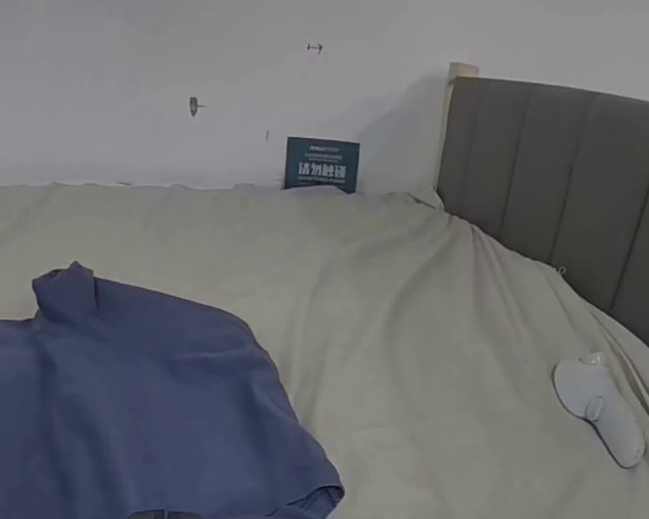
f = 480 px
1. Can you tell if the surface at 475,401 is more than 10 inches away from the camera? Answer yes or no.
yes
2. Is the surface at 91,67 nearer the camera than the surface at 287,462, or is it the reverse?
the surface at 287,462
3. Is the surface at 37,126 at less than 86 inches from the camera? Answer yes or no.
yes
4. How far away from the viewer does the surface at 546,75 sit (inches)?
47.1 inches
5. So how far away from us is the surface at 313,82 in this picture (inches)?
43.0 inches
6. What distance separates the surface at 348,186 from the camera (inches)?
47.1 inches
